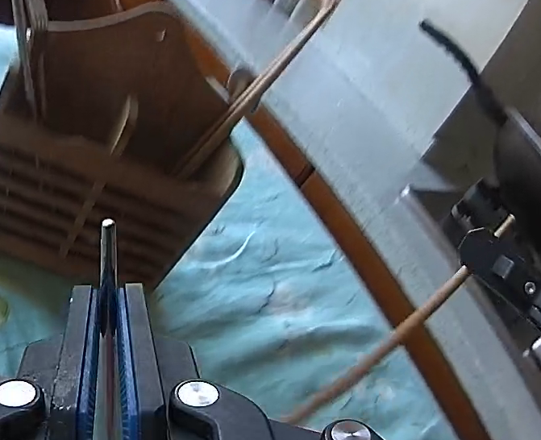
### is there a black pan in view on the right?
yes

### Is it the spot at pixel (303, 259) or the slatted wooden utensil holder seen at (93, 176) that's farther from the camera? Reply in plain English.
Of the pair the spot at pixel (303, 259) and the slatted wooden utensil holder seen at (93, 176), the one farther out is the spot at pixel (303, 259).

### Does the spot at pixel (446, 356) lie beyond 20 centimetres of the camera?
yes

### What's the depth to the spot at pixel (484, 301)? A rough figure will do. Reply in plain English.
Judging by eye, the spot at pixel (484, 301) is 60 centimetres from the camera.

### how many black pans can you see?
one

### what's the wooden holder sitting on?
a wrinkled light blue cloth

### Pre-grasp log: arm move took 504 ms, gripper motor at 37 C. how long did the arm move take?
504 ms

